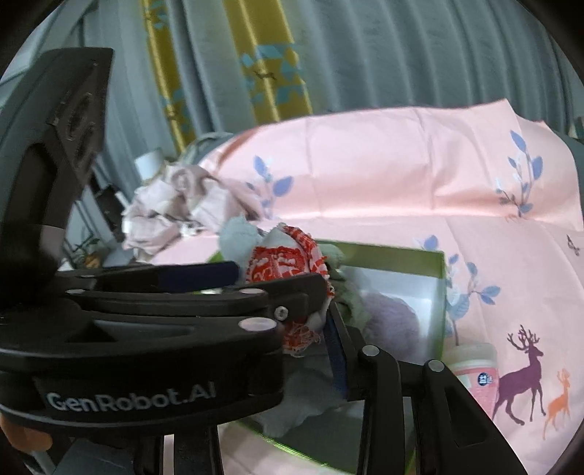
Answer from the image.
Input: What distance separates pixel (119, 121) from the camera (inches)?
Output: About 37.1 inches.
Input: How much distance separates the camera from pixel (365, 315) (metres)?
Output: I'd say 0.144 metres.
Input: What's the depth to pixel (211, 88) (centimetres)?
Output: Approximately 72.6 centimetres.
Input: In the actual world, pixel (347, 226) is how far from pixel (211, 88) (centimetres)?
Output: ~83.9 centimetres
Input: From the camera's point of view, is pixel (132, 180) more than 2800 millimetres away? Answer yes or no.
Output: no
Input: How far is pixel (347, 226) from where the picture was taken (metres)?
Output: 0.397 metres from the camera.
